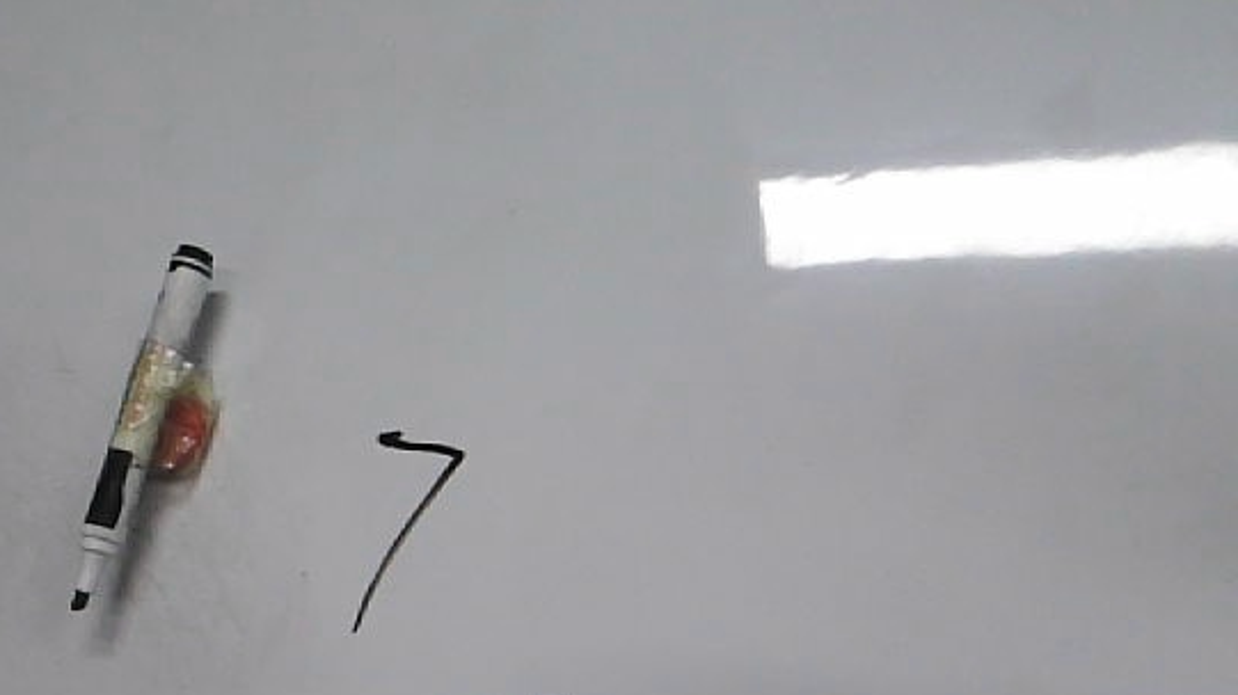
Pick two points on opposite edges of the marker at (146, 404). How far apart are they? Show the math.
Physical size: about 13.5 cm
Edge pixels: (75, 610), (201, 249)
Size in the image = sqrt((201 - 75)^2 + (610 - 249)^2) = 382 px
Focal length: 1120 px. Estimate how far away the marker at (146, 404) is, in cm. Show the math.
Distance = focal length * physical size / size in the image = 1120 * 13.5 / 382 = 39.6 cm
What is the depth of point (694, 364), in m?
0.346
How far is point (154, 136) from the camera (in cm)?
46.2
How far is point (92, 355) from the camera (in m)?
0.444
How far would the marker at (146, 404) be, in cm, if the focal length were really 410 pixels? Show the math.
Distance = focal length * physical size / size in the image = 410 * 13.5 / 382 = 14.5 cm
